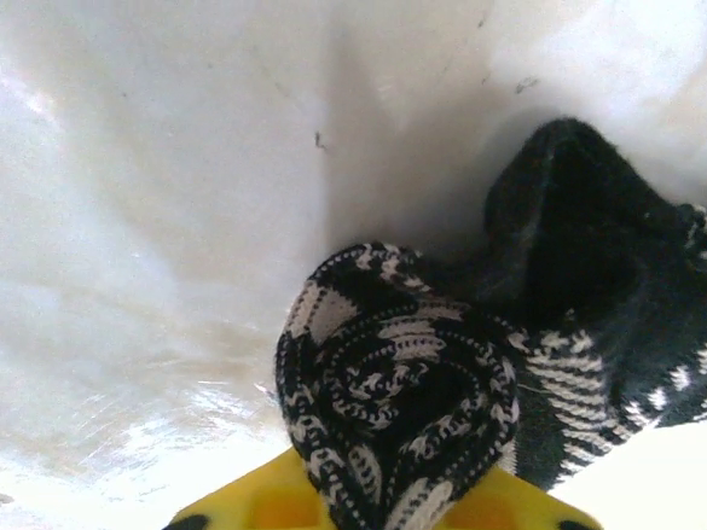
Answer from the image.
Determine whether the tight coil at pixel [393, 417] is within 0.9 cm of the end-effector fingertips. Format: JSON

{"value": false}

